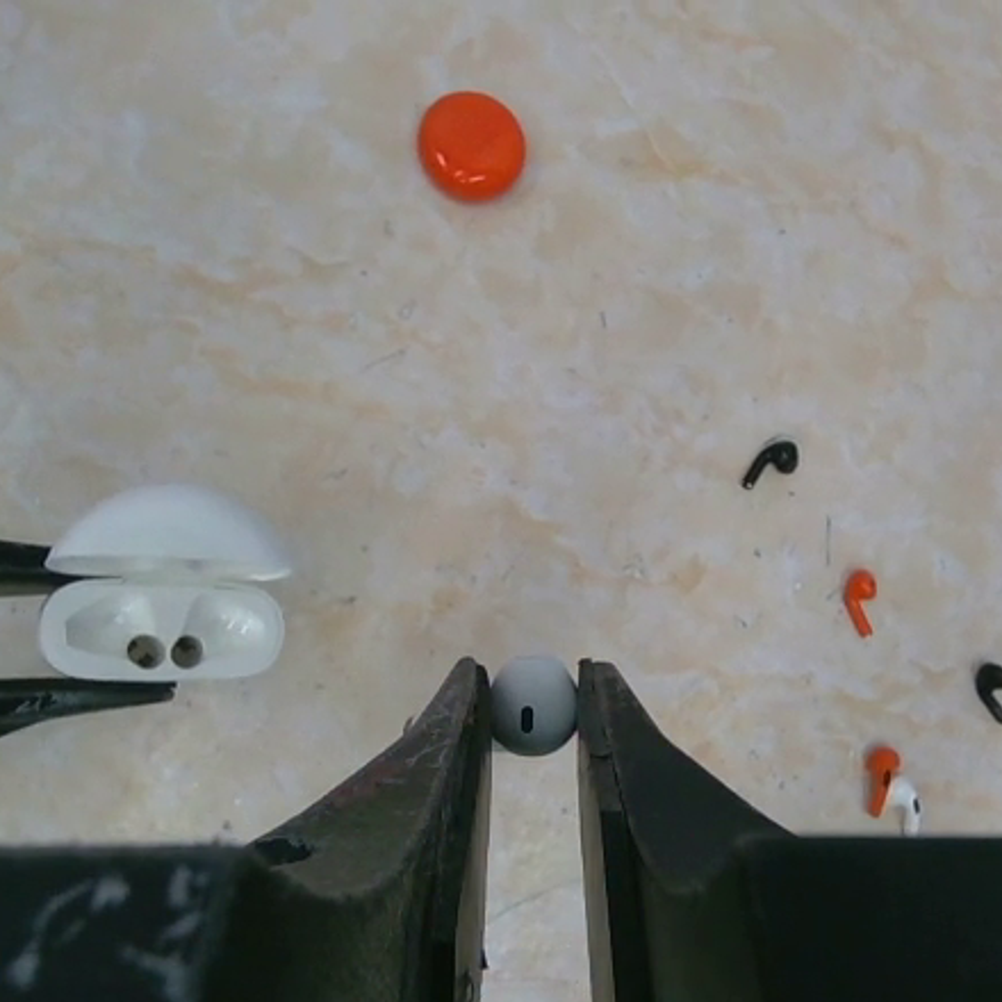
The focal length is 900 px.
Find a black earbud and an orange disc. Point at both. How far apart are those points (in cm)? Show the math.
Black earbud: at (777, 454), depth ≈ 42.8 cm
Orange disc: at (472, 146), depth ≈ 39.5 cm
Gap across the image ≈ 19.5 cm
Depth gap = 42.8 − 39.5 = 3.3 cm
Total distance = √(gap across the image² + depth gap²) = √(19.5² + 3.3²) = 19.8 cm
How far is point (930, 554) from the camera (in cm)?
45.2
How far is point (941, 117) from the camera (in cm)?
48.8
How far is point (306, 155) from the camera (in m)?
0.39
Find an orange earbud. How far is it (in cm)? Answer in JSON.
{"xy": [864, 581], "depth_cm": 42.9}
